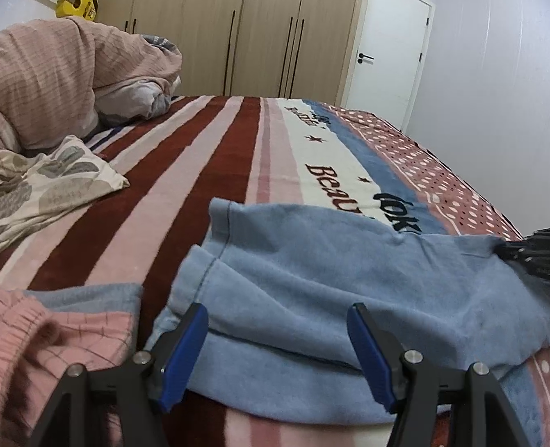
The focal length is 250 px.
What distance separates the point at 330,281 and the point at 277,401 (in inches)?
3.93

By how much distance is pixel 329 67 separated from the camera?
1.652 metres

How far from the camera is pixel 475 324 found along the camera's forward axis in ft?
0.530

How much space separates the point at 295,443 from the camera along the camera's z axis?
0.101 meters

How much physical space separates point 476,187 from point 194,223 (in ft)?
7.075

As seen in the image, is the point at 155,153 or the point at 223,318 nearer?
the point at 223,318

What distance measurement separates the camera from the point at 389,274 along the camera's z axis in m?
0.198

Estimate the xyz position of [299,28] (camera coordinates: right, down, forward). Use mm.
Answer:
(174, -1456, 1443)

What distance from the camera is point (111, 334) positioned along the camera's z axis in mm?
103

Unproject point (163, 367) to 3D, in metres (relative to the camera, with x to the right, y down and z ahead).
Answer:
(-0.037, 0.046, 0.066)

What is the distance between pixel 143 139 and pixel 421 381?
2.081ft

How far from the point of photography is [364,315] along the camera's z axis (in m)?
0.097

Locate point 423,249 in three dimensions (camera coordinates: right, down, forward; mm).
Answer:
(159, 26, 236)

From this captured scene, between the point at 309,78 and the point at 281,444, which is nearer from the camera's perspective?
the point at 281,444

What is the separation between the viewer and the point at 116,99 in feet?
1.793

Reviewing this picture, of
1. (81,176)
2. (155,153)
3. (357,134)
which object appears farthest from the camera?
(357,134)

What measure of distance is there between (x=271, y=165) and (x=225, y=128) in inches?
10.27

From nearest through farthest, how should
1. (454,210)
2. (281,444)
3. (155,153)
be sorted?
(281,444), (454,210), (155,153)

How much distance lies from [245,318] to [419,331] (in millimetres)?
126

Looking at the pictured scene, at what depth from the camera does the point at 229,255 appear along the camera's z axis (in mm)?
198

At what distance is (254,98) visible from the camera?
1.039 m

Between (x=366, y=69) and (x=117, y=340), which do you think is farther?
(x=366, y=69)

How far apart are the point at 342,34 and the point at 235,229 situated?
6.610 ft
